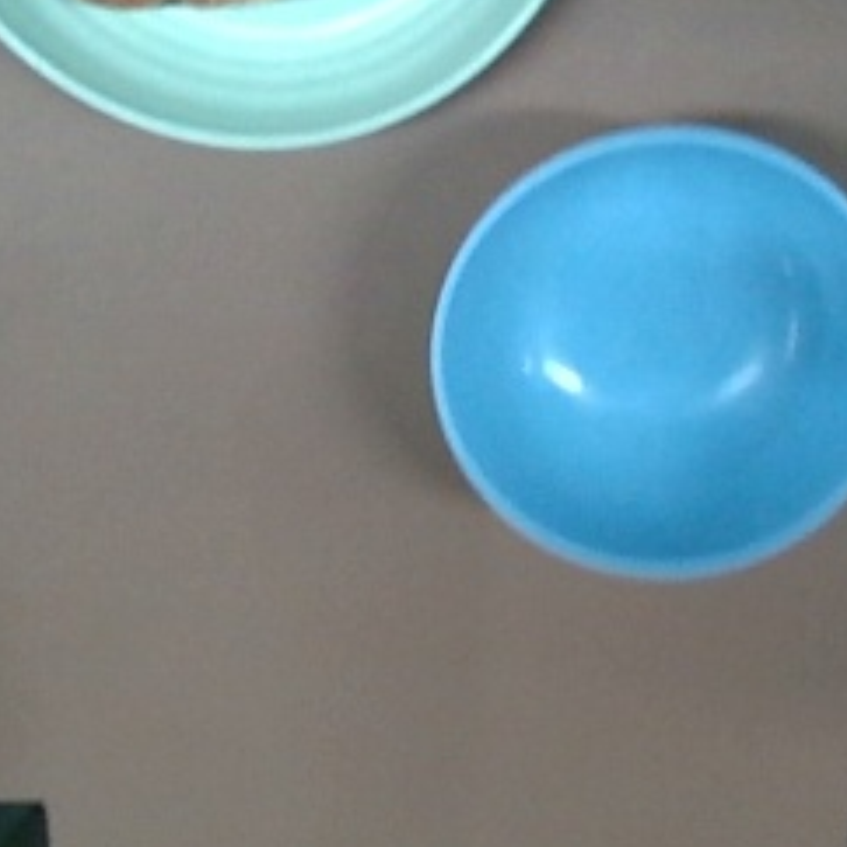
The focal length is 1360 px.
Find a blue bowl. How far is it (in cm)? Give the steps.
Pixel: (670, 327)
Opposite edges: (670, 127), (670, 575)
Apparent size = 575 - 127 = 448 px
True size ~ 13.6 cm
Distance from the camera = focal length * true size / apparent size = 1360 * 13.6 / 448 = 41.3 cm
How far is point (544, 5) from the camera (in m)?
0.407
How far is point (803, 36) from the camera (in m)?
0.411
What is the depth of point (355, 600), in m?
0.476
